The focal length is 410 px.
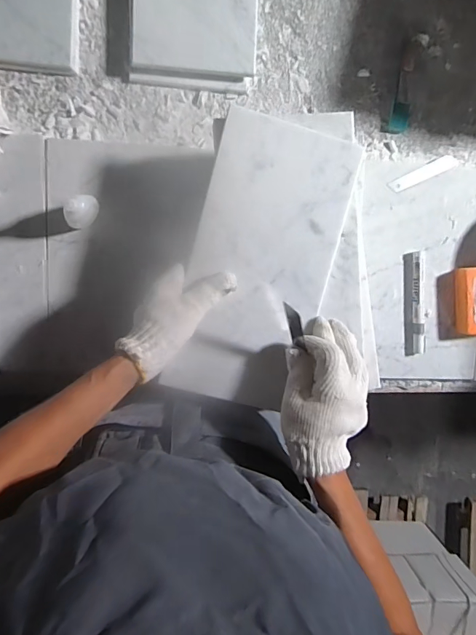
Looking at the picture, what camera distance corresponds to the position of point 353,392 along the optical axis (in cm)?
41.2

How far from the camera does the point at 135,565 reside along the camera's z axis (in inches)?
8.94

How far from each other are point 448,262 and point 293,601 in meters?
0.497

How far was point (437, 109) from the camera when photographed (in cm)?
57.0

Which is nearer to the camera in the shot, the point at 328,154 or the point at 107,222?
the point at 328,154

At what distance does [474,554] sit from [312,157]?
162.9 cm

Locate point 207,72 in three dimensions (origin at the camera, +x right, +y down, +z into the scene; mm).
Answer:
(-39, -313, 520)

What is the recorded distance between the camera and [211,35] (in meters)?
0.507

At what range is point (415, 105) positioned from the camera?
1.859 feet

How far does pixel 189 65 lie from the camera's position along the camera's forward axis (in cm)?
51.2

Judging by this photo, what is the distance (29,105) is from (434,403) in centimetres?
145.3

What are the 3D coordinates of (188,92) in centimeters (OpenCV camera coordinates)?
(-6.4, -29.0, 52.4)

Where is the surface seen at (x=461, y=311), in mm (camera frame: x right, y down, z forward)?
(315, -9, 572)

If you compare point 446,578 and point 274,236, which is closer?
point 274,236

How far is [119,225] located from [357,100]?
1.196 feet

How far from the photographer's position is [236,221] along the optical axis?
0.429 metres

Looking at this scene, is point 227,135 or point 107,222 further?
point 107,222

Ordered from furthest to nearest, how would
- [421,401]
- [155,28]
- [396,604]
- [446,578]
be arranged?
[421,401]
[446,578]
[155,28]
[396,604]

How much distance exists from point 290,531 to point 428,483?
1445mm

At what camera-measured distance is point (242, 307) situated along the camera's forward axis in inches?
17.37

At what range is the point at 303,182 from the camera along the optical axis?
42.8cm

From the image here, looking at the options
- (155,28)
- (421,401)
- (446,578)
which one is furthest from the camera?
(421,401)

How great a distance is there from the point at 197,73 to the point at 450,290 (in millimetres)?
452
